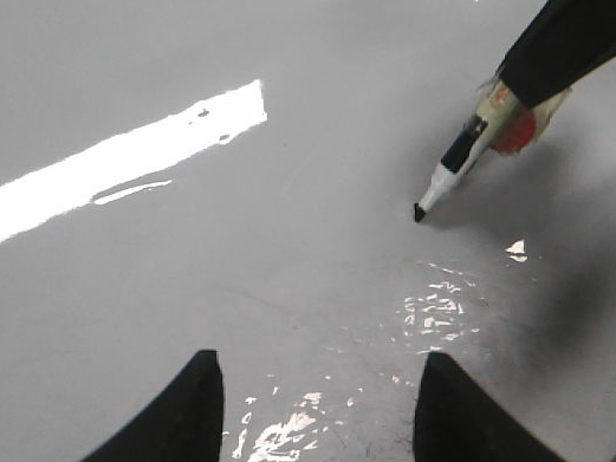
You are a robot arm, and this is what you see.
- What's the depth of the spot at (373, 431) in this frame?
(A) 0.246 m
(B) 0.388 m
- (A) 0.246 m
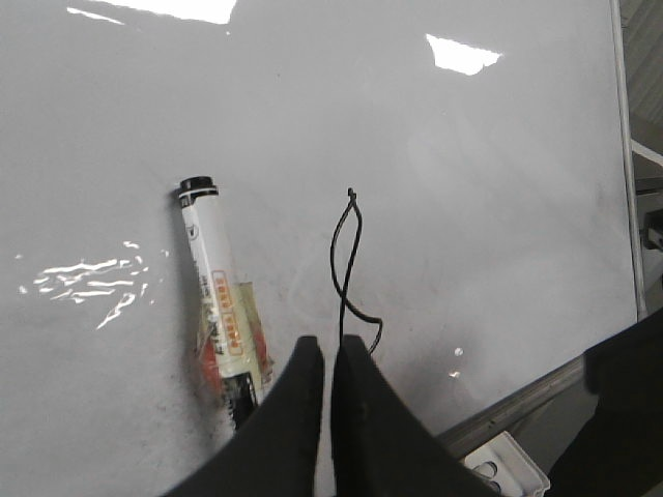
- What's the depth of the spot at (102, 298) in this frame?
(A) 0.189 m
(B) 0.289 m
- (A) 0.189 m
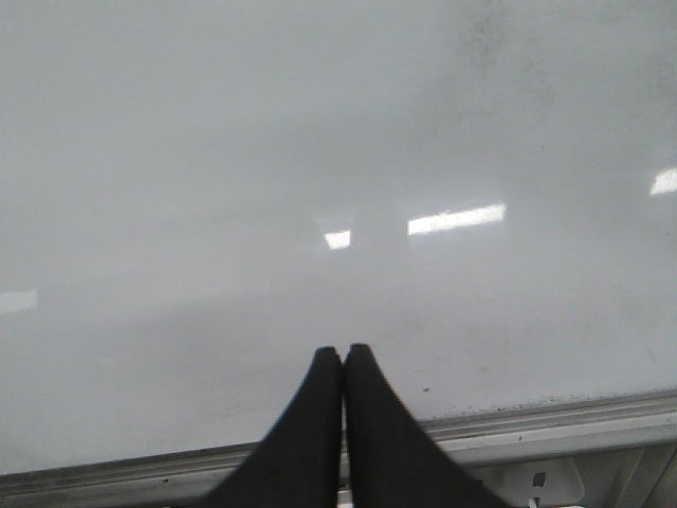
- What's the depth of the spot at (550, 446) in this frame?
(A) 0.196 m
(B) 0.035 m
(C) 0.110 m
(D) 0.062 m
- (A) 0.196 m
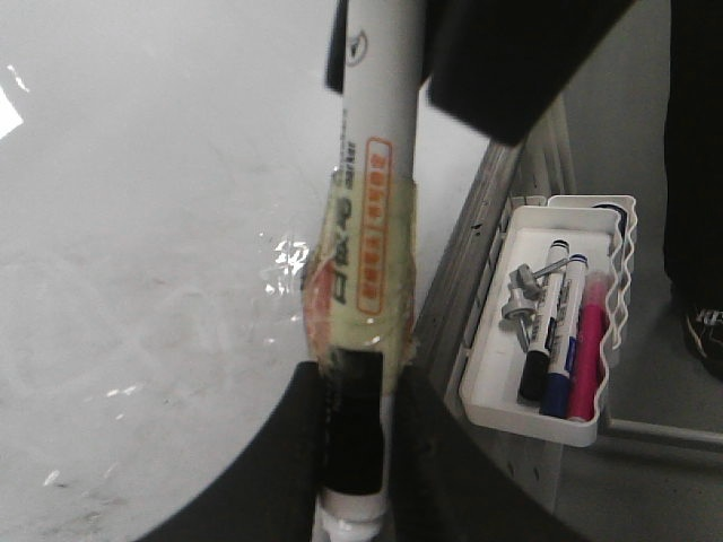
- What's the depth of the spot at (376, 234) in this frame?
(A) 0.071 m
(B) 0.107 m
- (B) 0.107 m
